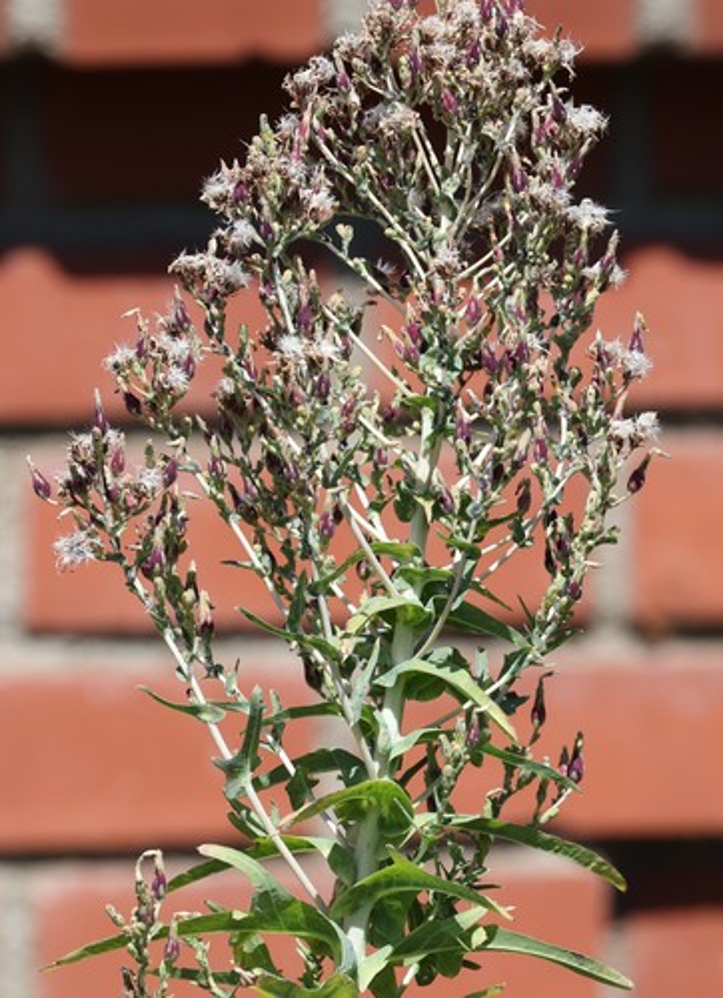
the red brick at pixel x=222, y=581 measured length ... 0.205 metres
